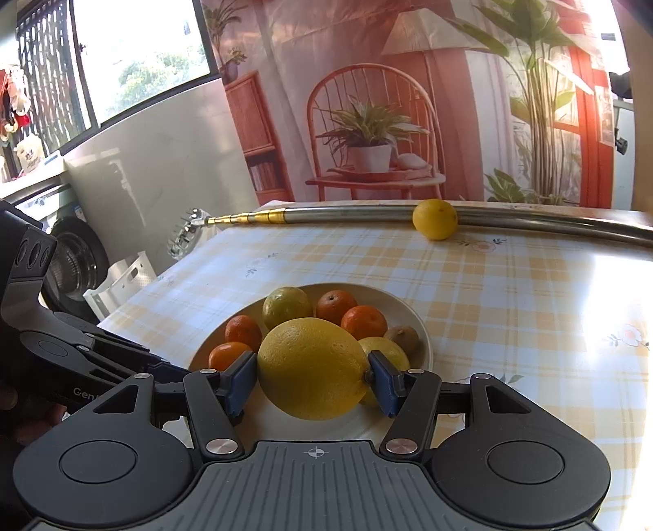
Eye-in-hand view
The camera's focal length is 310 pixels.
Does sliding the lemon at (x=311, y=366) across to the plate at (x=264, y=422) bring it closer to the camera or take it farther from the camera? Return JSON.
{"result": "farther"}
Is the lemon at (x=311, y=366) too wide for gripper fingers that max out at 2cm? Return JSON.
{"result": true}
